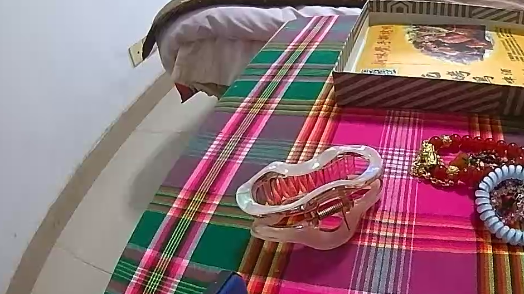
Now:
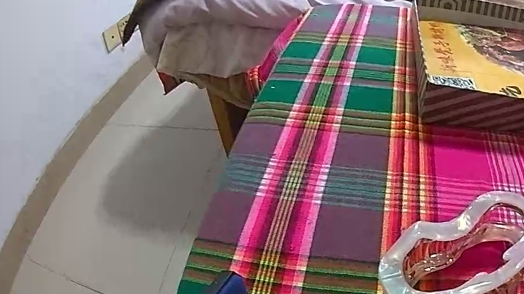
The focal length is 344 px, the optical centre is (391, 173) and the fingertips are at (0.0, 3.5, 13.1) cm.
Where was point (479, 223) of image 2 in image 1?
[326, 166]
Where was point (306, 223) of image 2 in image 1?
[228, 174]
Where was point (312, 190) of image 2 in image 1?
[239, 154]
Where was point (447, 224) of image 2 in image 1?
[299, 165]
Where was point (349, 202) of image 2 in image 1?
[261, 162]
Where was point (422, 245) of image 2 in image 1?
[273, 178]
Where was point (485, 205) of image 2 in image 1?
[334, 153]
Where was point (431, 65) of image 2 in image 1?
[363, 60]
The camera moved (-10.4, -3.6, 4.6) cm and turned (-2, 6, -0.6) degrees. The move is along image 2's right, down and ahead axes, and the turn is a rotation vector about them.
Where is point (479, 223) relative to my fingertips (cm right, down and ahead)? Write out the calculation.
Same point in image 1: (326, 166)
Lens distortion: small
Corrected for the turn = (326, 166) rotated by (2, -6, 0.6) degrees = (288, 153)
Parallax in x = 288 - 479 = -191 px
Pixels from centre = 288 - 391 = -103 px
Depth = (focal length × move right - pixels from centre × move ahead) / parallax = (344 × (-10.4) - (-103) × 4.6) / (-191) = (-3577.6 - (-473.8)) / (-191) = -3103.8 / (-191) = 16.3 cm
Right of the camera ≈ 4.3 cm
Down from the camera ≈ 2.5 cm
From the fingertips = (right, down, depth) - fingertips = (4.3, 2.5, 16.3) - (0.0, 3.5, 13.1) = (4.3, -1.0, 3.2) cm
Is that point where the fingertips would close? no
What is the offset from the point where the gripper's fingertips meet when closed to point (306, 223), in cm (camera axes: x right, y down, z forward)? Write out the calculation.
Same point in image 1: (228, 174)
Lens distortion: too large to triangulate
Estimated depth ≈ 18.4 cm
Right of the camera ≈ -4.7 cm
Down from the camera ≈ 2.7 cm
From the fingertips = (right, down, depth) - fingertips = (-4.7, 2.7, 18.4) - (0.0, 3.5, 13.1) = (-4.7, -0.8, 5.3) cm
Is that point where the fingertips would close? no
